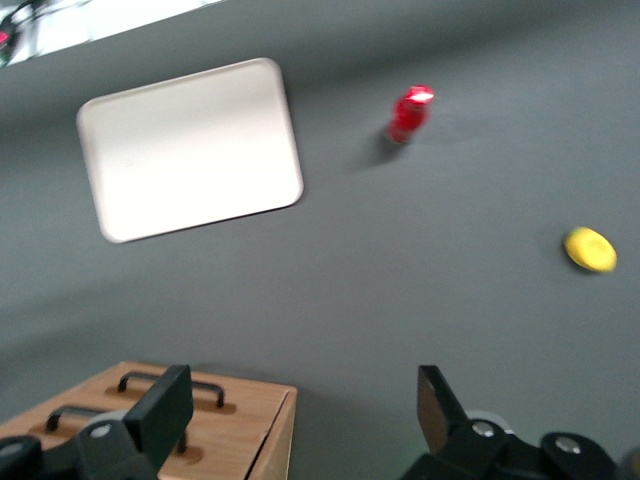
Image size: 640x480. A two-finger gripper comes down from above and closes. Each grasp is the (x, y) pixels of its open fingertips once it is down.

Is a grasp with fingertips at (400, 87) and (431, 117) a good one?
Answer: Yes

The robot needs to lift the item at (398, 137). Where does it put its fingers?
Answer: [[395, 95], [431, 114]]

